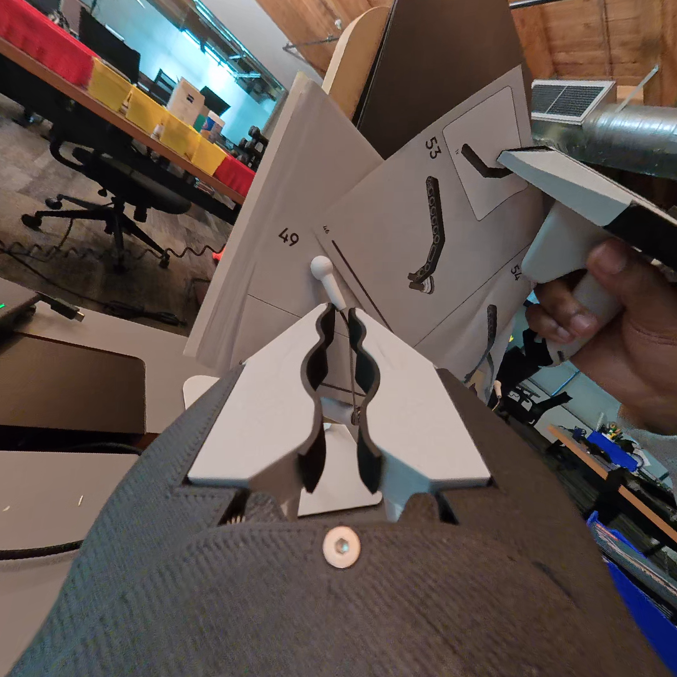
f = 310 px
Q1. Is point column 404, row 462 farther from the camera than point column 481, row 222? Reply YES or NO.
A1. NO

Q2. Which is closest to the camera between point column 636, row 123 and point column 400, row 219?
A2. Point column 400, row 219 is nearer.

Q3. checking depth order, point column 538, row 190 or point column 74, row 121 nearer the camera?
A3. Closer: point column 538, row 190

Q4. how far away is point column 404, row 462 from point column 400, row 219
(Unit: inches)
A4. Straight line: 5.3 in.

Q5. For this image, determine the depth of point column 525, row 78. (Unit: inches)
A5. 11.3 in, roughly.

